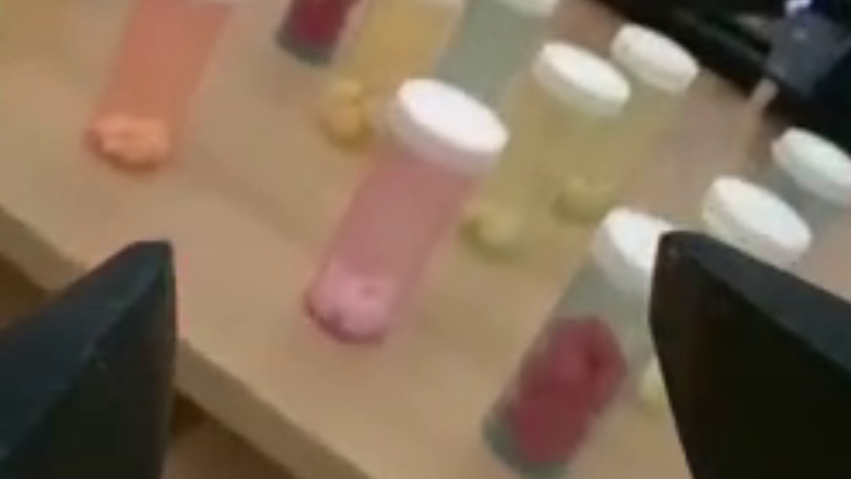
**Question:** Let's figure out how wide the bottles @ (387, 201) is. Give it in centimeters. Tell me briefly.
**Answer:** The bottles @ (387, 201) has a width of 2.3 centimeters.

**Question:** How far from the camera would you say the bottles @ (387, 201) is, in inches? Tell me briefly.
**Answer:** The bottles @ (387, 201) sits 9.9 inches from the camera.

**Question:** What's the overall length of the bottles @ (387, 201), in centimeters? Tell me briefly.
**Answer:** Measured end to end, the bottles @ (387, 201) is approximately 6.7 centimeters.

